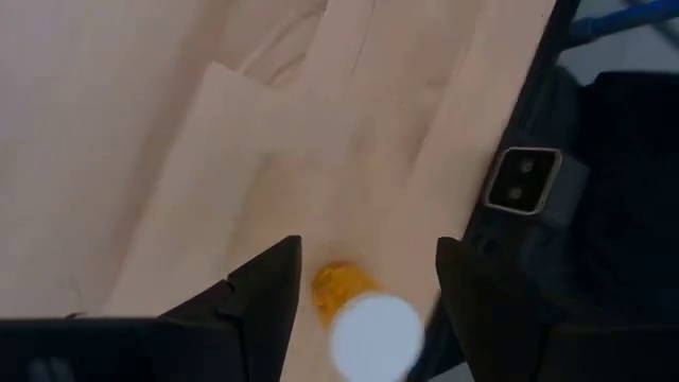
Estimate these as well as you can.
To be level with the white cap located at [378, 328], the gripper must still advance 1.4 in.
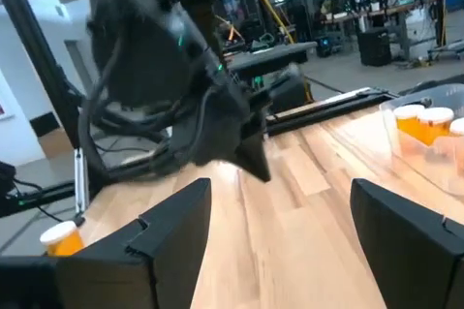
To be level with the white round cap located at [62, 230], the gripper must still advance 10.4 in.
